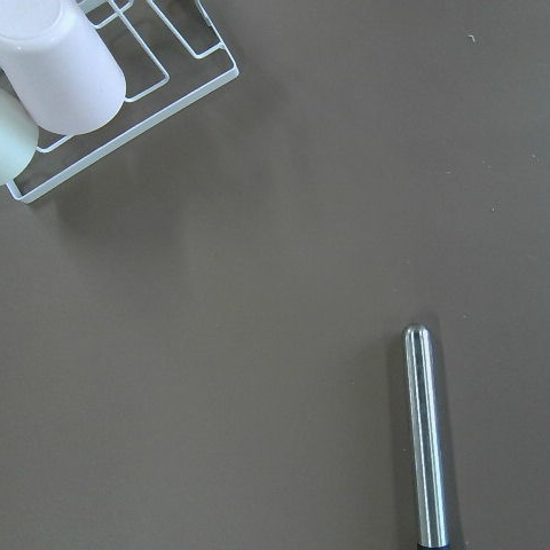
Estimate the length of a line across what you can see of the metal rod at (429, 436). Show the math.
Real span ~ 2.3 cm
Edge pixels: (412, 438), (441, 436)
Span in pixels = sqrt((441 - 412)**2 + (438 - 436)**2) = 29 px
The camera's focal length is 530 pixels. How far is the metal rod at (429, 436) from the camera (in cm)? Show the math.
Distance = focal length * real span / span in pixels = 530 * 2.3 / 29 = 42.0 cm
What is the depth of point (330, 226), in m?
0.466
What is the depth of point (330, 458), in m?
0.449
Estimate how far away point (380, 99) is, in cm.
47.4
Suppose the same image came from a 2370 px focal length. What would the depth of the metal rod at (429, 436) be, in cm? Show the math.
Distance = focal length * real span / span in pixels = 2370 * 2.3 / 29 = 188.0 cm
